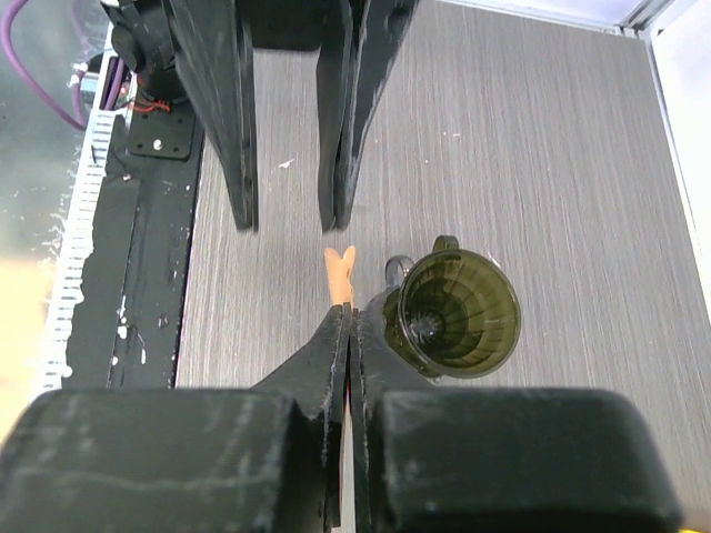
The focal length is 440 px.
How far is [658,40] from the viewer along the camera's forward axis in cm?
75.6

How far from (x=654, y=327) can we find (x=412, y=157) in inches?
15.82

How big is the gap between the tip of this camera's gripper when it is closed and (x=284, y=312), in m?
0.351

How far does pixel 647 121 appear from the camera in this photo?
0.694 metres

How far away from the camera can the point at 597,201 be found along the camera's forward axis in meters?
0.626

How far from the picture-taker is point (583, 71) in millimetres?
697

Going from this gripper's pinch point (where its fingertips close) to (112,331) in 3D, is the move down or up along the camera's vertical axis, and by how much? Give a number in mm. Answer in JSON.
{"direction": "down", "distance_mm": 50}

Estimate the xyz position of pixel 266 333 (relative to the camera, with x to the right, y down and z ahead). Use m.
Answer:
(-0.100, 0.074, 0.479)

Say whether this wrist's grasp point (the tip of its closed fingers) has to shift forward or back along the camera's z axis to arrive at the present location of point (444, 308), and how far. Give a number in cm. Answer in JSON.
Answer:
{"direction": "forward", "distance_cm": 26.6}

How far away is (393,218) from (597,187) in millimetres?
321

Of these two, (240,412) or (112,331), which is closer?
(240,412)

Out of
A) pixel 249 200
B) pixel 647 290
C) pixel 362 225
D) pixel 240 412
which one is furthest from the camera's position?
pixel 647 290

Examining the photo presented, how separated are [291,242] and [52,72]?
350 millimetres

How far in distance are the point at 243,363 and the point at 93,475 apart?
455mm

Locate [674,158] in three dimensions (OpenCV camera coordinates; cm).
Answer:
(50.5, -17.1, 68.4)

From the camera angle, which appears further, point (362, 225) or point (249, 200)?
point (362, 225)

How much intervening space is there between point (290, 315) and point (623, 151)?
1.861 ft

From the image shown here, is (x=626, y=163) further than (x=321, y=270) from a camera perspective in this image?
Yes

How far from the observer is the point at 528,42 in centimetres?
69.0

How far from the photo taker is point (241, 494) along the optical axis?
0.030 metres

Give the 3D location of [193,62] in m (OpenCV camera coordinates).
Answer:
(-0.051, -0.064, 0.135)

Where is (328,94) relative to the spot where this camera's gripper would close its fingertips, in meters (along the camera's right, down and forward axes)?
(-0.008, -0.084, 0.019)

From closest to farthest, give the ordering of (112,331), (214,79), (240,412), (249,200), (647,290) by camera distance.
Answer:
(240,412)
(214,79)
(249,200)
(112,331)
(647,290)

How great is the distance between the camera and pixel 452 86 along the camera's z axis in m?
0.632

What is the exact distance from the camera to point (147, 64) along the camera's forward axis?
440 mm

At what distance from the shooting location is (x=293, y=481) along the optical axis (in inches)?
1.87

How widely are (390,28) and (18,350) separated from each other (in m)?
0.475
